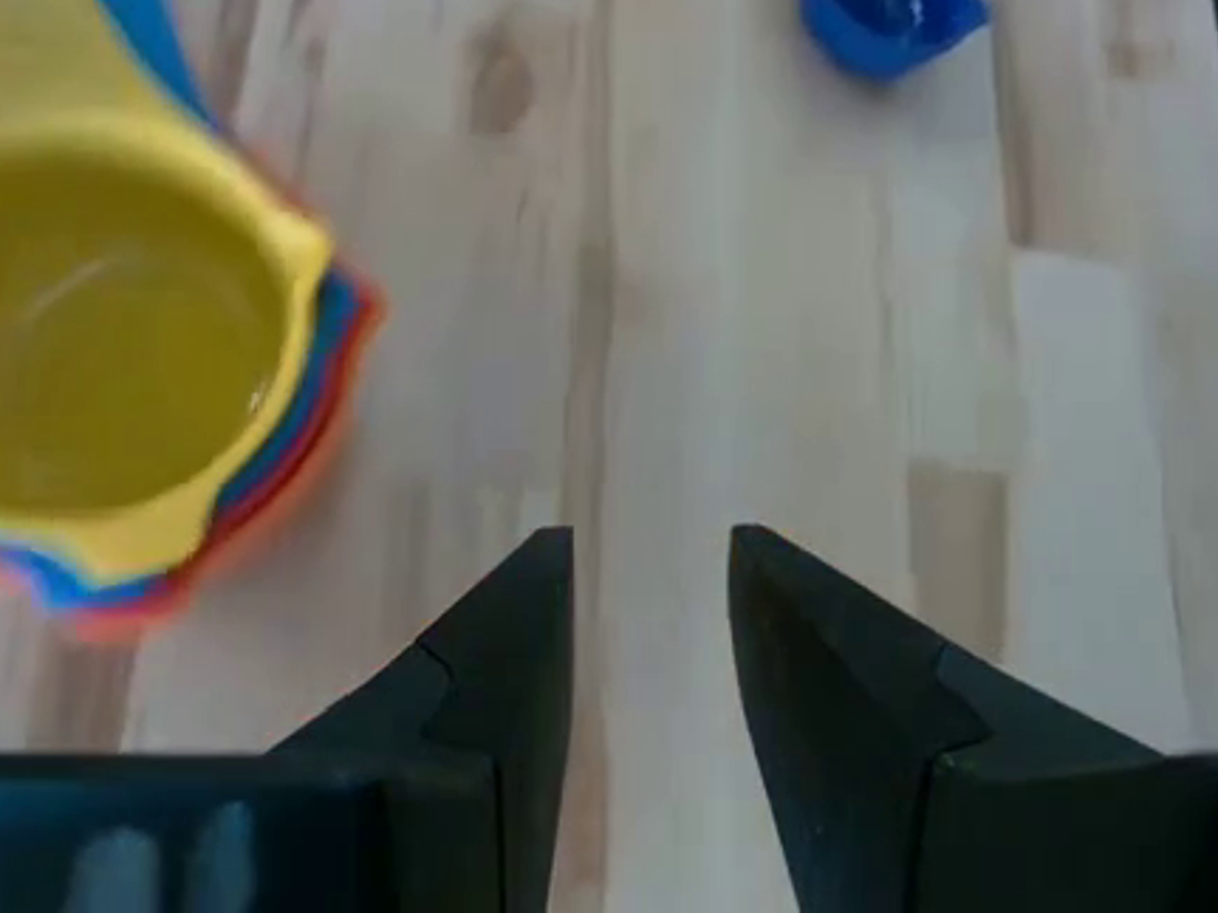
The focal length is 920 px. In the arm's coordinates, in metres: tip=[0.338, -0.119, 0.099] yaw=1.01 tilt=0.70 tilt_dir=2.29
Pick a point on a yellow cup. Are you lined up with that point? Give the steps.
Yellow cup: at (60, 303)
Spot straight below the gripper: (518, 640)
Error right in the image ≈ -0.091 m
Error up in the image ≈ 0.054 m
Image right, in the arm's axes = (cos(yaw), sin(yaw)) = (cos(1.01), sin(1.01)) = (0.532, 0.847)
Image up, in the arm's axes = (-sin(yaw), cos(yaw)) = (-0.847, 0.532)
Move = error right * image right + error up * image up = -0.091 * (0.532, 0.847) + 0.054 * (-0.847, 0.532) = (-0.094, -0.048) m
Target = tip + move = (0.338, -0.119) + (-0.094, -0.048) = (0.244, -0.167) m
Distance to move = sqrt((-0.094)^2 + (-0.048)^2) = 0.106 m
Lined up (within 0.02 m)? 0.106 >= 0.02, so no
